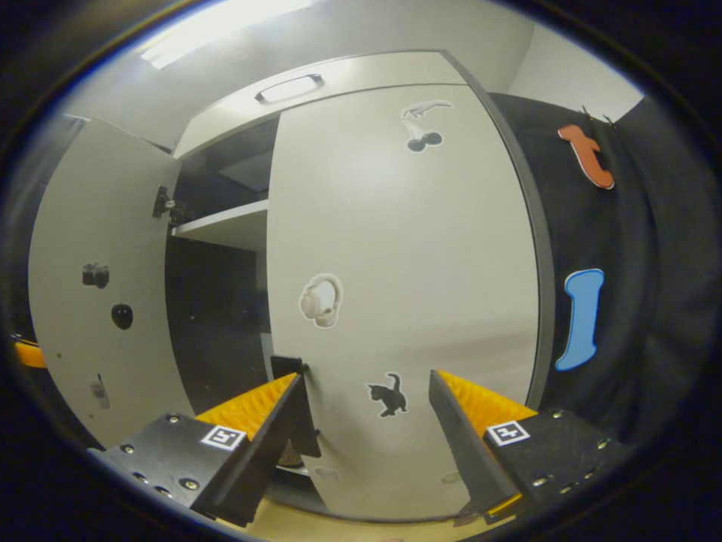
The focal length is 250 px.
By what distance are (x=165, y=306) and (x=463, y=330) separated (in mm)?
421

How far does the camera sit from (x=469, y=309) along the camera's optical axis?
0.183m

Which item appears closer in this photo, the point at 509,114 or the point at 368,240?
the point at 368,240

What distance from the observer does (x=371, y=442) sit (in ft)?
0.639

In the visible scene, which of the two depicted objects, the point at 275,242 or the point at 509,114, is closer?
the point at 275,242

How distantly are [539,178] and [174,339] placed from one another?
86.7 cm

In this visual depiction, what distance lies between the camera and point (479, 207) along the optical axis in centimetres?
18.6

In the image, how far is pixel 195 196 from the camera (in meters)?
0.376

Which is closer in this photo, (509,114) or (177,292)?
(177,292)

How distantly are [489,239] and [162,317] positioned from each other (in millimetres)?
456

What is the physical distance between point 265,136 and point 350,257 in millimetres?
297

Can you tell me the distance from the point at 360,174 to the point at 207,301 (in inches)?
15.67

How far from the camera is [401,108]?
0.214 metres

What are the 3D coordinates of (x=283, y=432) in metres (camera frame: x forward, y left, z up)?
(0.095, 0.041, -0.095)

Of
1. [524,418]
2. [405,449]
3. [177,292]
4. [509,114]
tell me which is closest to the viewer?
[524,418]

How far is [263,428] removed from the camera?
77 mm

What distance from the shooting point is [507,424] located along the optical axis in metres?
0.066

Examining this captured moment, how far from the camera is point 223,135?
0.952 feet

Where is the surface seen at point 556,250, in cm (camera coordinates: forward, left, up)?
(42.8, -45.6, 5.8)

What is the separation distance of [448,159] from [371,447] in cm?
34.2

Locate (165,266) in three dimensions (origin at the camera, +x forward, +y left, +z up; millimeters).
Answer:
(308, 328, 12)

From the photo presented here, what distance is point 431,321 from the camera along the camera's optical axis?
0.625ft

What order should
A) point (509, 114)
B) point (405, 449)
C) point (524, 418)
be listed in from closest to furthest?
1. point (524, 418)
2. point (405, 449)
3. point (509, 114)
